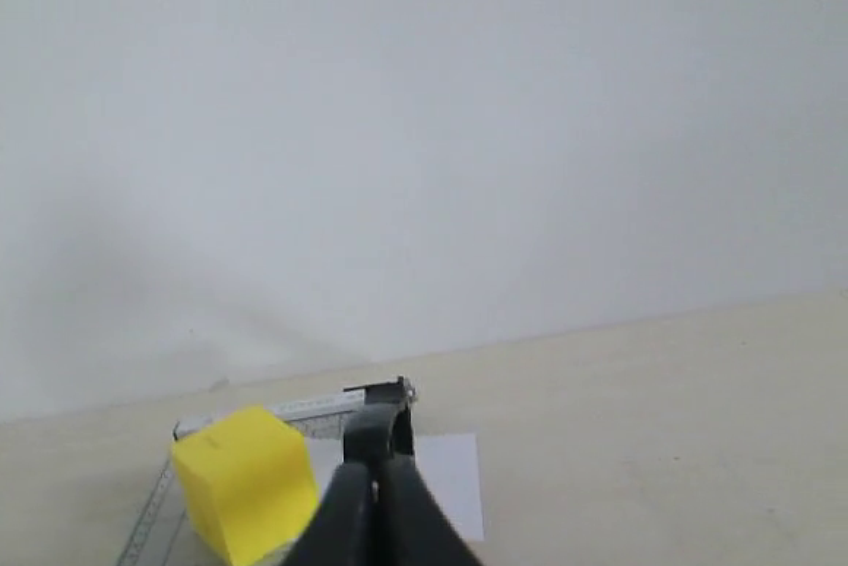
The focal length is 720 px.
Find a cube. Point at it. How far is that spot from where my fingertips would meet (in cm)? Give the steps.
Where the fingertips would meet: pixel (374, 511), depth ≈ 12.0 cm
Cube: pixel (244, 474), depth ≈ 40.0 cm
Ahead = object depth - fingertip depth = 40.0 - 12.0 = 28.0 cm
Right of the fingertips ≈ -7.3 cm
Down from the fingertips ≈ 5.4 cm
Straight-line distance = √(ahead² + right² + down²) = √(28.0² + (-7.3)² + 5.4²) = 29.4 cm
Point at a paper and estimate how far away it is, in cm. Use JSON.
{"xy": [446, 459], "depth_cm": 53.7}
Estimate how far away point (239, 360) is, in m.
0.72
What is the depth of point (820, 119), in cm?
60.8
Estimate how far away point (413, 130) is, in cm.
62.0
